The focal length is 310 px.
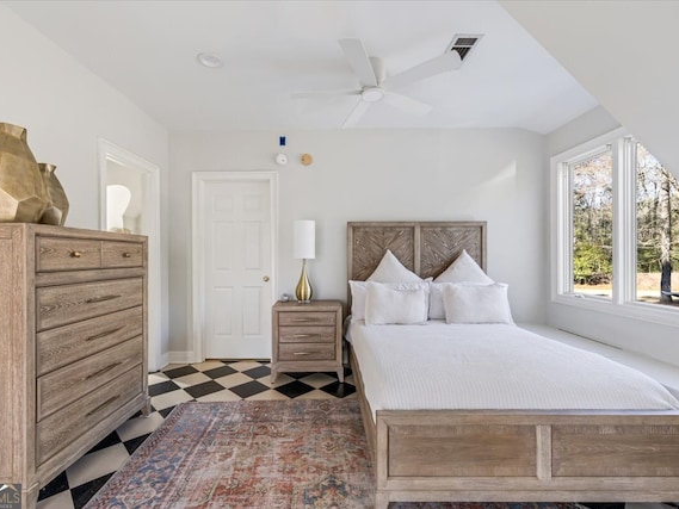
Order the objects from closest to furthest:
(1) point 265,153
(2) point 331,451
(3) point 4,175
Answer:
(3) point 4,175 < (2) point 331,451 < (1) point 265,153

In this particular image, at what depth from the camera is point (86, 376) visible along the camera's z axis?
160 cm

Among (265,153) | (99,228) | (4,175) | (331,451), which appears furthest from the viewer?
(265,153)

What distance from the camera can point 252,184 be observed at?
11.4 ft

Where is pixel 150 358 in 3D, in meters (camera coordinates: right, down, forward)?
(-1.96, 1.07, 3.07)

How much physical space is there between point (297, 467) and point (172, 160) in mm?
3235

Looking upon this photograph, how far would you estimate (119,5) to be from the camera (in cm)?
168

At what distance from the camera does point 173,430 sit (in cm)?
209

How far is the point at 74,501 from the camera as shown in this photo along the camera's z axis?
1.49 metres

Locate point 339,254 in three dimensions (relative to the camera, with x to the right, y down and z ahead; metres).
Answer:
(-0.01, 0.00, 3.41)

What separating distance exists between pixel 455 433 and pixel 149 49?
298cm

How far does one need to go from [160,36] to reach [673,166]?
2748 millimetres

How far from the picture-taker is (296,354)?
2888 millimetres

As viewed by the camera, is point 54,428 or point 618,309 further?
point 618,309

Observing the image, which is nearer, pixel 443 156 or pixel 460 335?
pixel 460 335

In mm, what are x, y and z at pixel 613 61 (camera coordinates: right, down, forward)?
(965, -682, 1121)

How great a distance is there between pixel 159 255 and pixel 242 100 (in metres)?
1.81

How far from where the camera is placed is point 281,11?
68.8 inches

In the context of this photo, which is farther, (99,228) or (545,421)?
(99,228)

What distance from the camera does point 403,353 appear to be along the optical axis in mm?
1922

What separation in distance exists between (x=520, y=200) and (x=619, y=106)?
2424mm

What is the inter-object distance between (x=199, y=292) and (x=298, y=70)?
2465mm

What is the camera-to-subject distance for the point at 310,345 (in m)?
2.91
